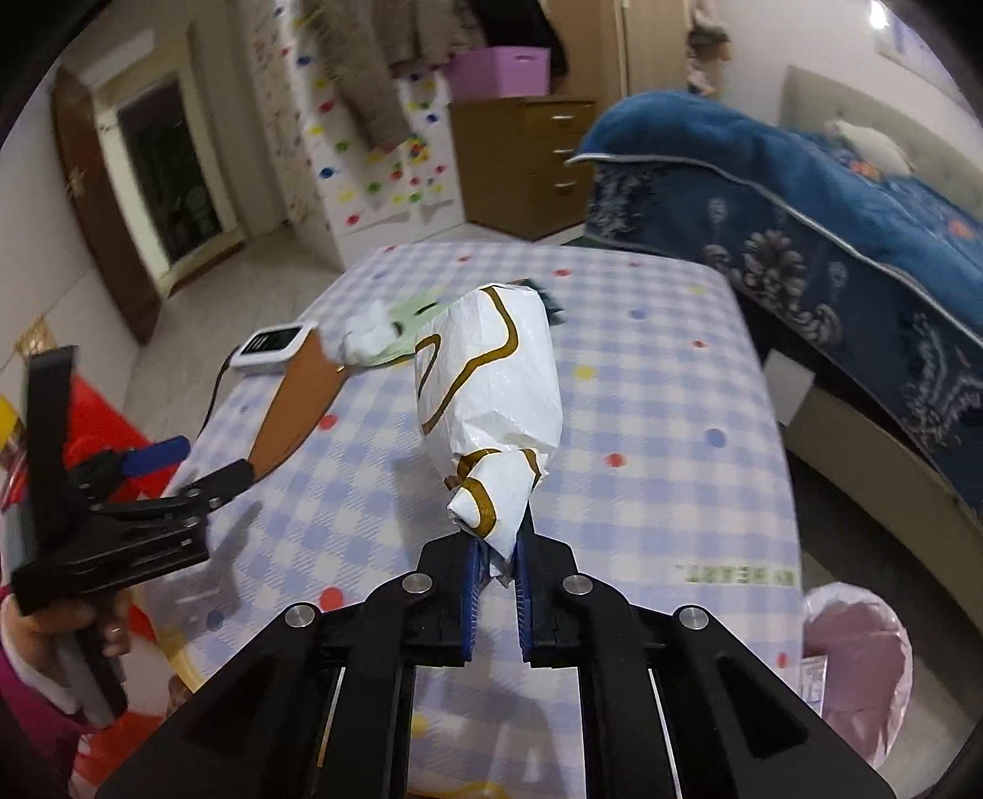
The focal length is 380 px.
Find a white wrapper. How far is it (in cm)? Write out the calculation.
Location: (492, 381)
Endpoints: (422, 434), (561, 430)
Apparent size = sqrt((561 - 422)**2 + (434 - 430)**2) = 139 px
True size ~ 4.8 cm
Depth = focal length * true size / apparent size = 380 * 4.8 / 139 = 13.1 cm
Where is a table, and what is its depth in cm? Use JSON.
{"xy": [676, 480], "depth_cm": 19.6}
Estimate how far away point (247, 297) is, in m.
1.491
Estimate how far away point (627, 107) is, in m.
0.360
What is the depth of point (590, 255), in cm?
38.7
